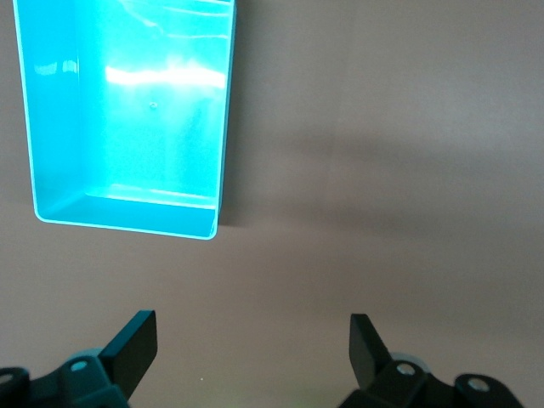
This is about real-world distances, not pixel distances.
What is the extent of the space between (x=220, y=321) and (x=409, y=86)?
49.6 cm

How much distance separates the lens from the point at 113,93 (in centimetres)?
48.2

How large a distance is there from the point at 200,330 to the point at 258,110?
399mm

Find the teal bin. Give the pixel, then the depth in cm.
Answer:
[144, 127], 49.6 cm

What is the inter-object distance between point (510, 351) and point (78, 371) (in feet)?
2.449

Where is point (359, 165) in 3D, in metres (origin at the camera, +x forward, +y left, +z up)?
(0.512, -0.131, 0.066)

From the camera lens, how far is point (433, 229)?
542 millimetres

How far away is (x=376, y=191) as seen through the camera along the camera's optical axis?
1.718 feet

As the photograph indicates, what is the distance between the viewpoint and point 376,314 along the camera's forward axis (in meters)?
0.588

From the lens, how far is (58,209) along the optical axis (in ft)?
1.512

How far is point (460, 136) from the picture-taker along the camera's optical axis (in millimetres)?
500

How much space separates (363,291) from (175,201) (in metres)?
0.354

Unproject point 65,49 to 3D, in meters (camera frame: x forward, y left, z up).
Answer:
(0.444, 0.285, 0.215)

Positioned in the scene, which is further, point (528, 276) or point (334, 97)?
point (528, 276)

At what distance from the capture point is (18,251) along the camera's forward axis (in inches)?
21.71

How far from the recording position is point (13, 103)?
1.591 ft

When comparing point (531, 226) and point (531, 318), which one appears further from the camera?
point (531, 318)

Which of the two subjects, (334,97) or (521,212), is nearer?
(334,97)
